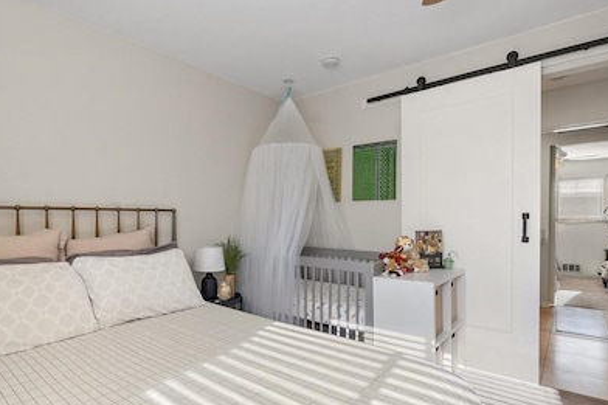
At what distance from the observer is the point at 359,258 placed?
3.59 meters

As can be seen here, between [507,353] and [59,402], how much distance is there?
2996 millimetres

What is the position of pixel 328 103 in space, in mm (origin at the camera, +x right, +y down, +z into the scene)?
(236, -1056, 4002)

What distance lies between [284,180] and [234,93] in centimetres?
120

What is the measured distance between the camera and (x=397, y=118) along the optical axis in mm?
3520

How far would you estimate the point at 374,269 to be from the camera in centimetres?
265

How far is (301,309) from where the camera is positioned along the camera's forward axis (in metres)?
2.85

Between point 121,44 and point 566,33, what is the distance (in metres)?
3.25

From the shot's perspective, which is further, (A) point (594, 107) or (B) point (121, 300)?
(A) point (594, 107)

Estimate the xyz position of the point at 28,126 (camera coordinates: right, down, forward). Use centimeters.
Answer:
(-175, -47, 216)

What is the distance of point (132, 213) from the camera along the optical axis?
8.86 feet

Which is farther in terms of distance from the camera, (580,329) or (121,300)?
(580,329)

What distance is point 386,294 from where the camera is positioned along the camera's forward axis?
254 centimetres

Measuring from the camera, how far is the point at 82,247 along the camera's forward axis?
7.18 ft

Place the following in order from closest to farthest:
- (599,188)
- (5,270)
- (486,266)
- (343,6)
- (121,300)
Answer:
1. (5,270)
2. (121,300)
3. (343,6)
4. (486,266)
5. (599,188)

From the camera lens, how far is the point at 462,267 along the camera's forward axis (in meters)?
3.02

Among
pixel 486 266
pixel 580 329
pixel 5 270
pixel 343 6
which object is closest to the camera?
pixel 5 270

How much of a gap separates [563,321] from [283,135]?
391cm

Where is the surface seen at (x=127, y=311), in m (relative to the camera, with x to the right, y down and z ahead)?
(-1.02, 0.63, 1.92)

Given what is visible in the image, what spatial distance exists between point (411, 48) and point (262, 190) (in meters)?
1.69

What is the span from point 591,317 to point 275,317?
401cm

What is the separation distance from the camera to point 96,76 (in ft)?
8.30
